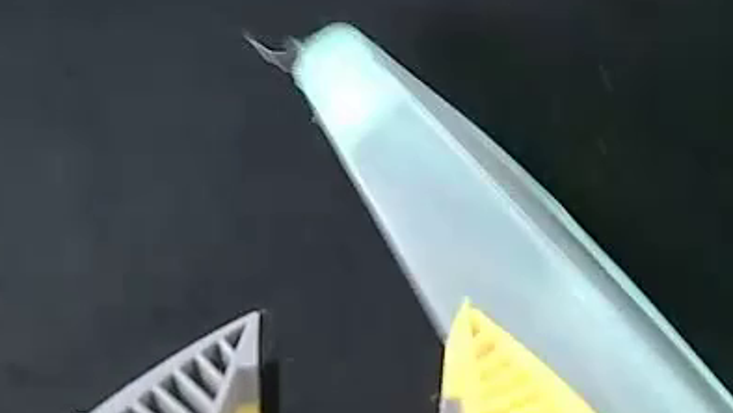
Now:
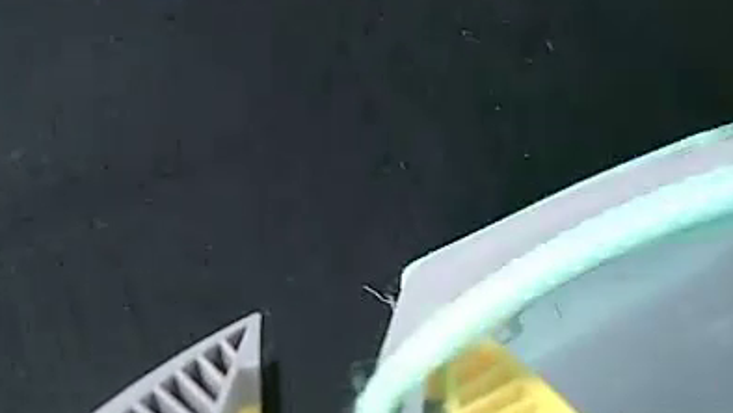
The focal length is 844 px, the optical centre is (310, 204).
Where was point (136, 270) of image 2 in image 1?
out of view
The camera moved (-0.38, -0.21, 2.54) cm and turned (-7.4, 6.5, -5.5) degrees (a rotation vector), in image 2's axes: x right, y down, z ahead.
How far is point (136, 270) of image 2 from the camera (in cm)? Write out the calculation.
Same point in image 1: out of view, so can't triangulate
Depth ≈ 31.5 cm
